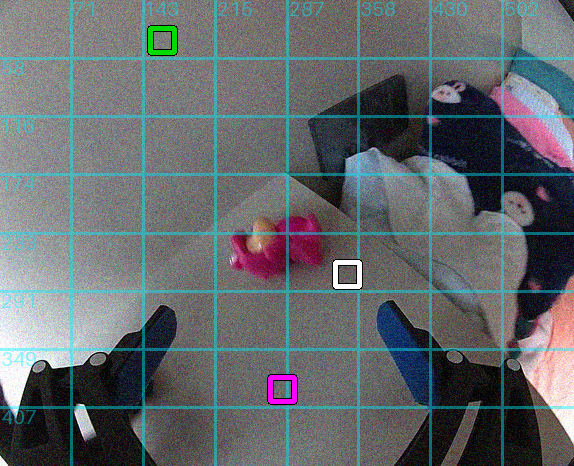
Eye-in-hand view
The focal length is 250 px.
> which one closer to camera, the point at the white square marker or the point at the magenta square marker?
the point at the magenta square marker
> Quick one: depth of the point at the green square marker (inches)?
4.5 inches
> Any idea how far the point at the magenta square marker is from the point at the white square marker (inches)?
3.6 inches
